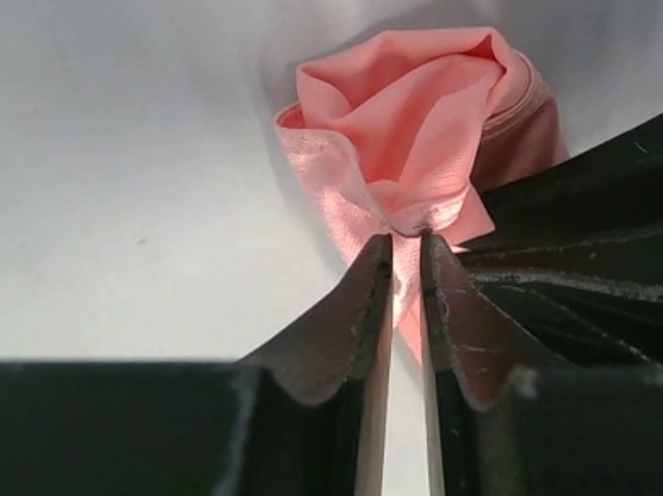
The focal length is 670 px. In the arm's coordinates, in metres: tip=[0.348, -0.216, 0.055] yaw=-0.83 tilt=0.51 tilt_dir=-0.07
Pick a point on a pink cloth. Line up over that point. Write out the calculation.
Pink cloth: at (412, 121)
Going straight down, the gripper lands at: (391, 229)
Offset right in the image ~ 0.012 m
Offset up in the image ~ 0.018 m
Image right, in the arm's axes = (cos(yaw), sin(yaw)) = (cos(-0.83), sin(-0.83)) = (0.675, -0.738)
Image up, in the arm's axes = (-sin(yaw), cos(yaw)) = (0.738, 0.675)
Move = offset right * image right + offset up * image up = 0.012 * (0.675, -0.738) + 0.018 * (0.738, 0.675) = (0.021, 0.003) m
Target = tip + move = (0.348, -0.216) + (0.021, 0.003) = (0.369, -0.213) m
Length of the move = sqrt(0.021**2 + 0.003**2) = 0.021 m
Lined up already (within 0.02 m)? 0.021 >= 0.02, so no
